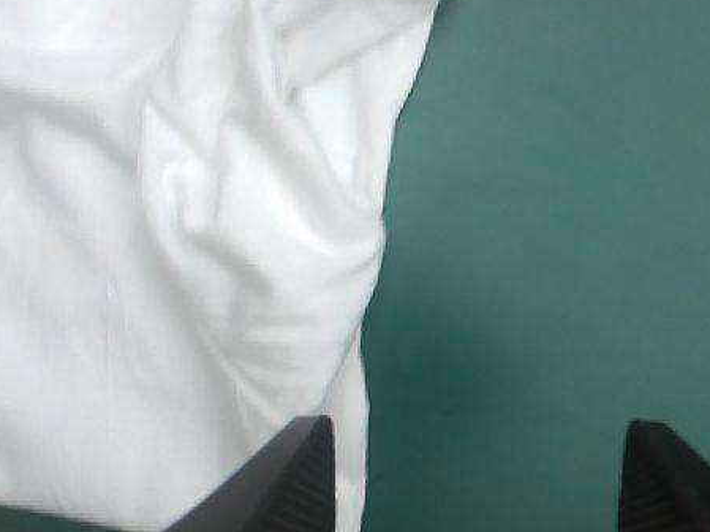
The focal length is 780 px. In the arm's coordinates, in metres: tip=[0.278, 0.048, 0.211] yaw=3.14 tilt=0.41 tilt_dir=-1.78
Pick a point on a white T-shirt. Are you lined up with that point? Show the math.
White T-shirt: pixel (185, 91)
Where the gripper would land: (438, 385)
Gap right in the picture ≈ -0.079 m
Gap up in the picture ≈ 0.089 m
Picture right, in the arm's axes = (cos(yaw), sin(yaw)) = (cos(3.14), sin(3.14)) = (-1.000, 0.002)
Picture up, in the arm's axes = (-sin(yaw), cos(yaw)) = (-0.002, -1.000)
Move = gap right × picture right + gap up × picture up = -0.079 × (-1.000, 0.002) + 0.089 × (-0.002, -1.000) = (0.079, -0.089) m
Goal = tip + move = (0.278, 0.048) + (0.079, -0.089) = (0.357, -0.041) m
Distance to move = √(0.079² + (-0.089)²) = 0.119 m
Lined up (within 0.02 m)? 0.119 ≥ 0.02, so no
